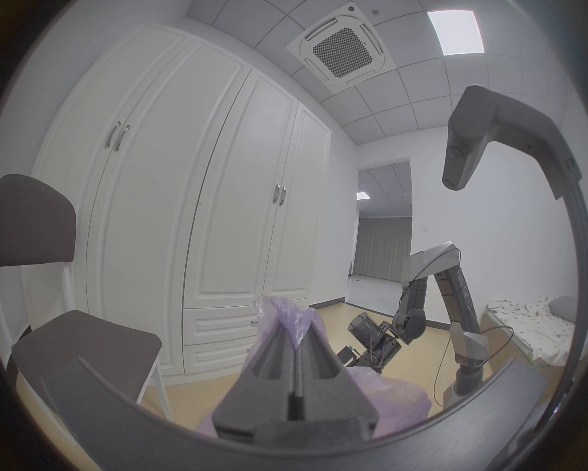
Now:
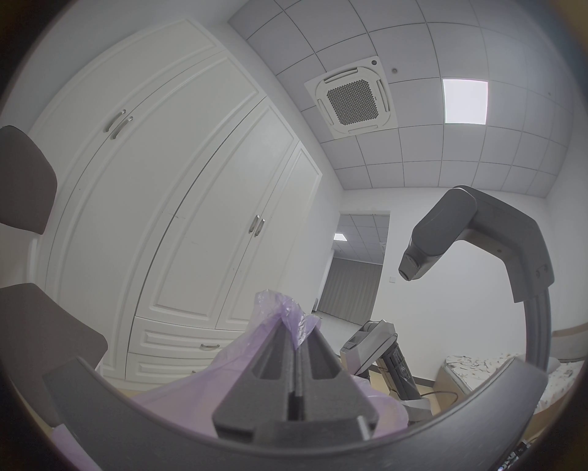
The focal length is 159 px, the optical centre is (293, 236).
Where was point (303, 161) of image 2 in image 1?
[309, 122]
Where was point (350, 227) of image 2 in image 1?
[371, 183]
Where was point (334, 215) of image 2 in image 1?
[352, 173]
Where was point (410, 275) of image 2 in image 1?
[456, 180]
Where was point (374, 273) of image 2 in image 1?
[404, 226]
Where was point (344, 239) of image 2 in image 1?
[367, 197]
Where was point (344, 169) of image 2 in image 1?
[352, 124]
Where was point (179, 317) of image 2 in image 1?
[226, 299]
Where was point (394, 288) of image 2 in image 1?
[427, 236]
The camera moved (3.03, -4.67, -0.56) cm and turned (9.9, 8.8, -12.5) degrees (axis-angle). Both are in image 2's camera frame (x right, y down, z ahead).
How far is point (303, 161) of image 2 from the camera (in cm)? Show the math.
In image 1: (309, 122)
Lens distortion: too large to triangulate
Depth ≈ 115.3 cm
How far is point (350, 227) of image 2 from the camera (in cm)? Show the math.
In image 1: (371, 183)
Lens distortion: too large to triangulate
Depth ≈ 454.0 cm
